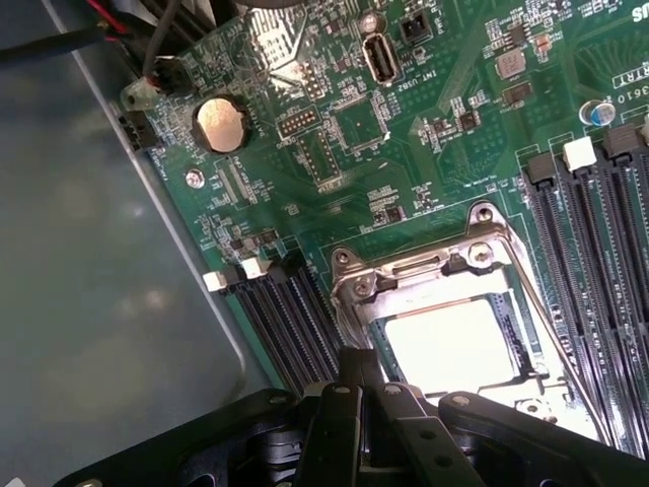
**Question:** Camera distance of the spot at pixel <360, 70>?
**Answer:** 134 mm

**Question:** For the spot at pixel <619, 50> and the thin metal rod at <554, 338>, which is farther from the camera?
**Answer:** the thin metal rod at <554, 338>

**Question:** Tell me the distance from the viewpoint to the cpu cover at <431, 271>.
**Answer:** 148 mm

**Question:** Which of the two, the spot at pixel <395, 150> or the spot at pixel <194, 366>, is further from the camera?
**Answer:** the spot at pixel <194, 366>

